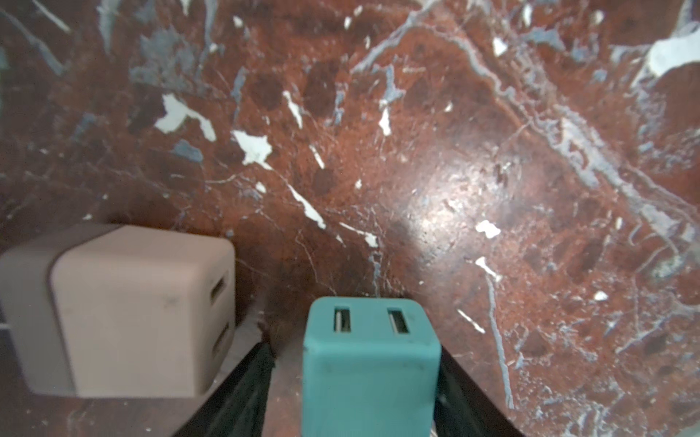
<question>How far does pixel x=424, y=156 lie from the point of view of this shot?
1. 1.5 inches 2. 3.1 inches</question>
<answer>2</answer>
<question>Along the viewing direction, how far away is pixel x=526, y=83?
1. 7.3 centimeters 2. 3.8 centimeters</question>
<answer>1</answer>
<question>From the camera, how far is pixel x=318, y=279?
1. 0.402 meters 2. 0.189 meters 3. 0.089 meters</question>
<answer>3</answer>
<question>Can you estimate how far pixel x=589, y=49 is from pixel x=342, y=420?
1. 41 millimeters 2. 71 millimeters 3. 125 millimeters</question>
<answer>3</answer>
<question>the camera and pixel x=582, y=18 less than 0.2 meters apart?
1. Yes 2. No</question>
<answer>1</answer>
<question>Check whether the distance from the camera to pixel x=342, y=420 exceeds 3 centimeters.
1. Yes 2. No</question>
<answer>1</answer>
